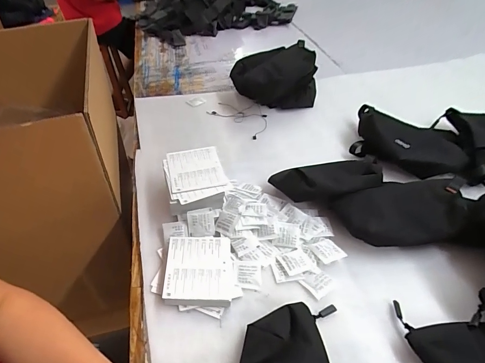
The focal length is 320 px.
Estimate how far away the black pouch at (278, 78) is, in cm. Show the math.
Opposite edges: (229, 73), (315, 73)
Real span ≈ 22.3 cm
Span in pixels = 315 - 229 = 86 px
Distance from the camera = focal length · real span / span in pixels = 320 · 22.3 / 86 = 83.0 cm
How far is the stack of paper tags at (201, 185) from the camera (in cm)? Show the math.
Opposite edges: (167, 189), (228, 179)
Real span ≈ 10.9 cm
Span in pixels = √((228 - 167)² + (189 - 179)²) = 62 px
Distance from the camera = focal length · real span / span in pixels = 320 · 10.9 / 62 = 56.3 cm
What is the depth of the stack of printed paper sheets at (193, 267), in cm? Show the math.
Opposite edges: (164, 271), (233, 271)
Real span ≈ 9.9 cm
Span in pixels = 233 - 164 = 69 px
Distance from the camera = focal length · real span / span in pixels = 320 · 9.9 / 69 = 45.9 cm
